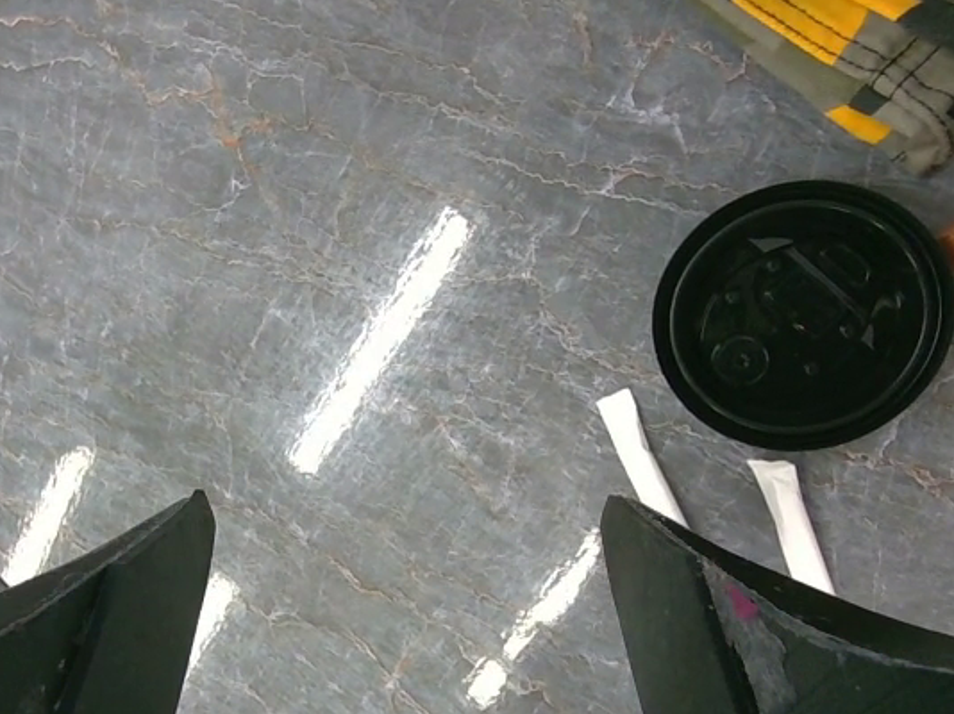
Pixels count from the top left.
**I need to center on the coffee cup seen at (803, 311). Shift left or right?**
right

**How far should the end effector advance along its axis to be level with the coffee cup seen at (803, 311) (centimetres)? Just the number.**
10.7

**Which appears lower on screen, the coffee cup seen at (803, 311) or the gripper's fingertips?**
the gripper's fingertips

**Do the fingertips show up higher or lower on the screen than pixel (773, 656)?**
higher

